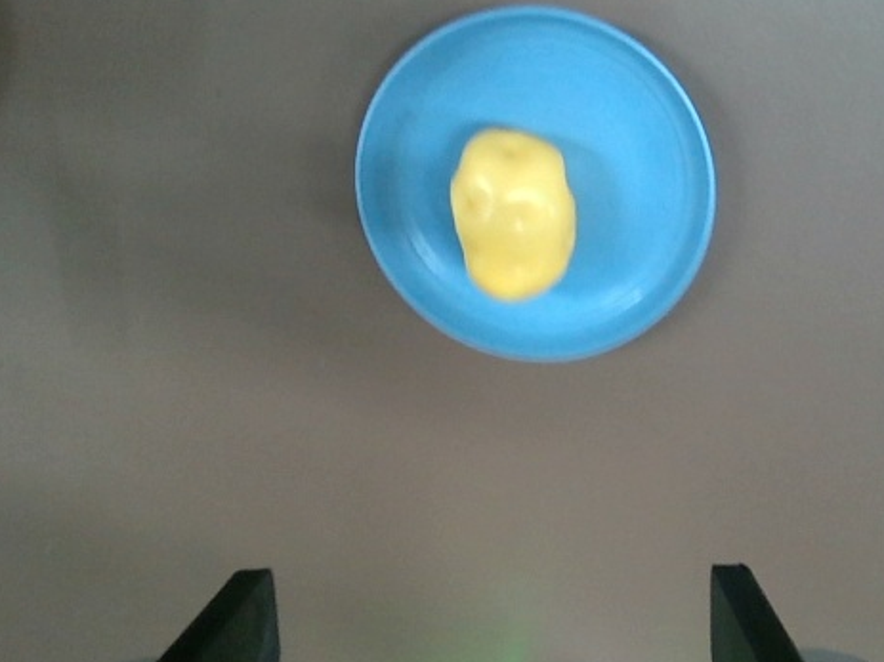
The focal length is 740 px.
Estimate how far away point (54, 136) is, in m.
0.455
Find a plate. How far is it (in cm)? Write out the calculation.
Position in the image: (558, 75)
Edges: (356, 183), (713, 183)
Size in pixels = 713 − 356 = 357 px
Physical size ≈ 19.5 cm
Distance = focal length × physical size / size in pixels = 740 × 19.5 / 357 = 40.4 cm
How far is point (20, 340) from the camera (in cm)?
53.1
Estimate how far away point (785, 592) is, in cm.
52.4
